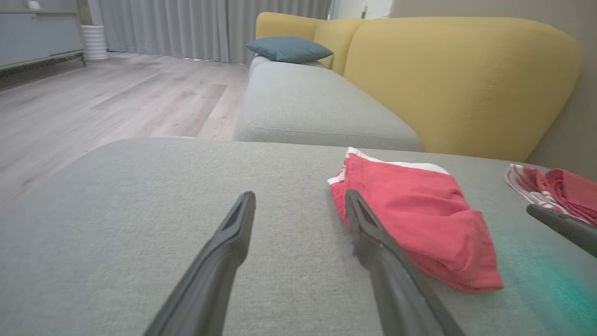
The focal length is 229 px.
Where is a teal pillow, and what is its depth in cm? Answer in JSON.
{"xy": [286, 47], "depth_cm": 152.4}
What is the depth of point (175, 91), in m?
1.861
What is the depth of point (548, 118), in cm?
59.5
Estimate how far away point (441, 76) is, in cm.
67.4
